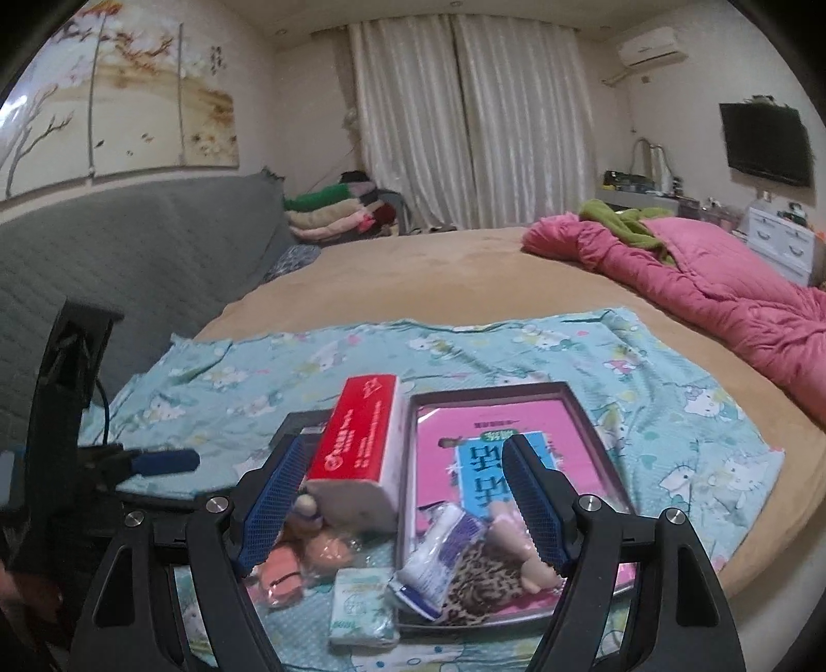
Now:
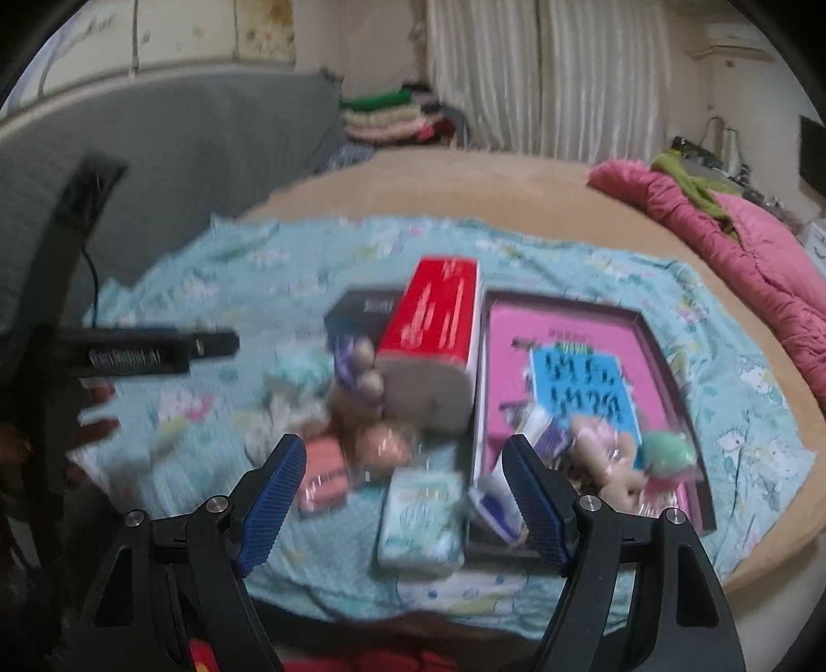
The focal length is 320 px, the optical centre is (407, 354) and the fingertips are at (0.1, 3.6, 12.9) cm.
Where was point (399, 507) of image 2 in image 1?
[343, 598]
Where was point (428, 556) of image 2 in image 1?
[367, 635]
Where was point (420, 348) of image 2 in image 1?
[341, 470]
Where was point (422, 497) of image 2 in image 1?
[359, 589]
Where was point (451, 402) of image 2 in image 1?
[376, 510]
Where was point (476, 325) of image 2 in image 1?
[396, 438]
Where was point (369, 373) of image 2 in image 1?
[303, 496]
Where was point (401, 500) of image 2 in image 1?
[344, 593]
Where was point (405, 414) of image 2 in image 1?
[341, 523]
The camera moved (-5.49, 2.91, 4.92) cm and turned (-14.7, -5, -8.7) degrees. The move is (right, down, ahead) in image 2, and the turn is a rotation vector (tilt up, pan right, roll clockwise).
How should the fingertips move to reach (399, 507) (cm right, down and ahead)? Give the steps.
In image 1: (343, 598)
Lens distortion: too large to triangulate
Estimated depth ≈ 20.8 cm
Right of the camera ≈ -0.5 cm
Down from the camera ≈ 10.8 cm
From the fingertips = (right, down, depth) − fingertips = (-0.5, 10.8, 20.8) − (0.1, 3.6, 12.9) = (-0.6, 7.2, 7.9) cm
Is that point where the fingertips would close? no
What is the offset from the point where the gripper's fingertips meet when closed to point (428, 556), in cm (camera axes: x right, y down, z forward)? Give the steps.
In image 1: (367, 635)
Lens distortion: too large to triangulate
Estimated depth ≈ 17.2 cm
Right of the camera ≈ 1.3 cm
Down from the camera ≈ 12.7 cm
From the fingertips = (right, down, depth) − fingertips = (1.3, 12.7, 17.2) − (0.1, 3.6, 12.9) = (1.2, 9.1, 4.3) cm
Is that point where the fingertips would close? no
